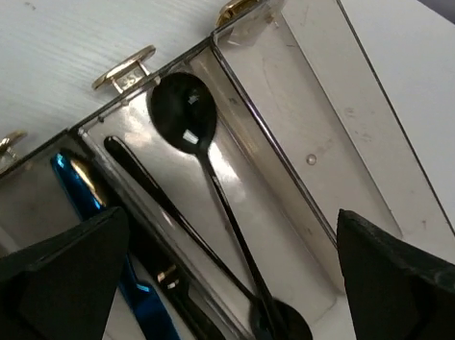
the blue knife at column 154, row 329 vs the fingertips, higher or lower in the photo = Lower.
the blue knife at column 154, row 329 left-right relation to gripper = Left.
